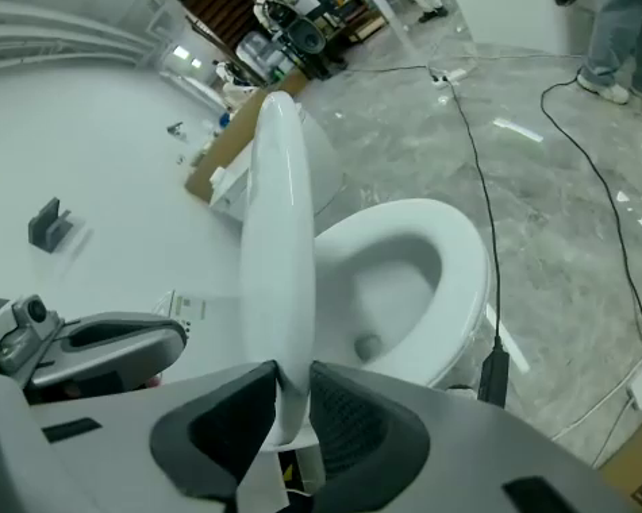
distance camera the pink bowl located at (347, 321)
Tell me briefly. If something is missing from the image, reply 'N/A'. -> N/A
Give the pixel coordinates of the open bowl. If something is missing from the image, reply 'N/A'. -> (430, 277)
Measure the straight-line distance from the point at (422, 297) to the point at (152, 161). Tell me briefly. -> ~167.4 cm
